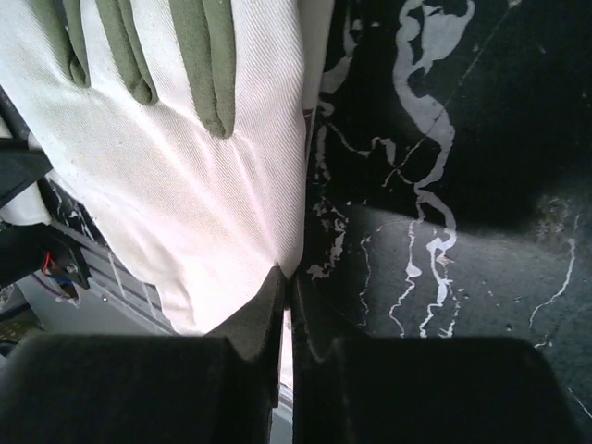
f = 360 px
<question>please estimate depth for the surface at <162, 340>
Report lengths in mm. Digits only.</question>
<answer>33</answer>
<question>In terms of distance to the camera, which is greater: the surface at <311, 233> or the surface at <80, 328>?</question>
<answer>surface at <80, 328></answer>
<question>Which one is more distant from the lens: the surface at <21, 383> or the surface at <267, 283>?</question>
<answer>surface at <267, 283></answer>
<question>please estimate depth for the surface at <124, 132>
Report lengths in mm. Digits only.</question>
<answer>144</answer>
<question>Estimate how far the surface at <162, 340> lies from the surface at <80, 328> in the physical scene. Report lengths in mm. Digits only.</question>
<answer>658</answer>
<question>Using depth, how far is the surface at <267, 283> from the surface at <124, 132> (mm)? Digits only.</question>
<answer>86</answer>
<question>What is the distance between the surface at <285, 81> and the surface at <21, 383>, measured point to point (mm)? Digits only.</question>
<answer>91</answer>
